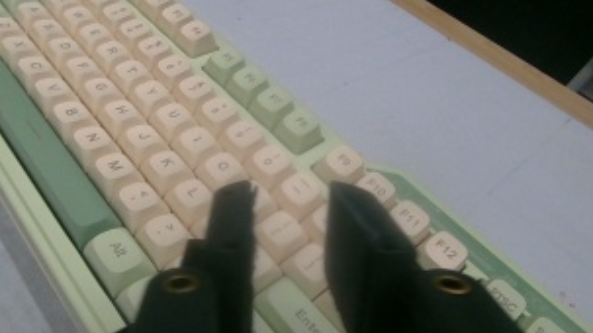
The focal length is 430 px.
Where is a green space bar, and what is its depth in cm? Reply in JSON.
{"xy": [85, 214], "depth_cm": 15.7}
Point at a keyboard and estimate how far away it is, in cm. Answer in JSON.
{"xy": [120, 112], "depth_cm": 19.2}
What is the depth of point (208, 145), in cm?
18.7
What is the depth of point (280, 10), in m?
0.352
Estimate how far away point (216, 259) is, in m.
0.078
